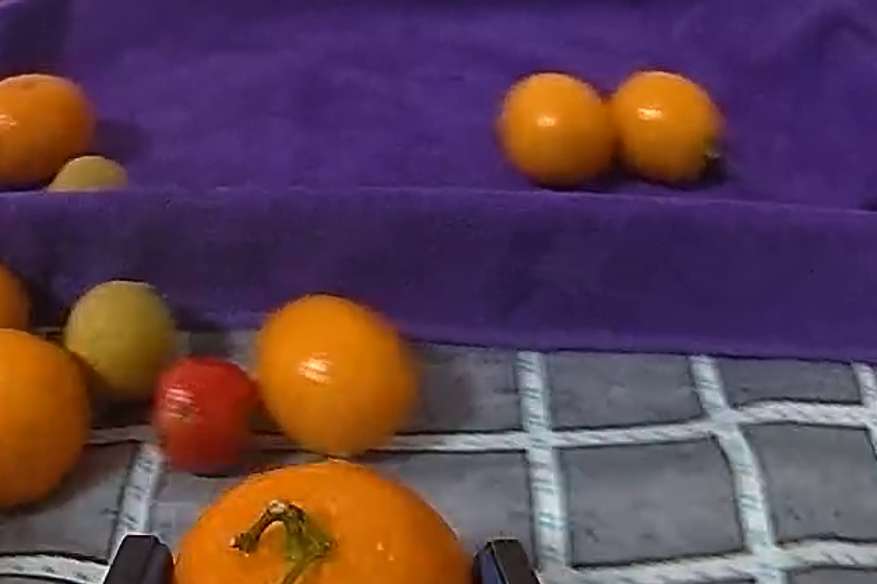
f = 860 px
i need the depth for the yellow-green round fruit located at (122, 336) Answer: 18.6 cm
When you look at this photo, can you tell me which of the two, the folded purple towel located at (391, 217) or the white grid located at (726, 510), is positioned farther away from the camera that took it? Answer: the folded purple towel
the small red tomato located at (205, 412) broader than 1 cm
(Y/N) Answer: Y
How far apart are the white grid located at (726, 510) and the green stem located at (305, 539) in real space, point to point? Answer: 10.1 cm
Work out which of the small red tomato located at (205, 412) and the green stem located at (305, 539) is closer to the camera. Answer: the green stem
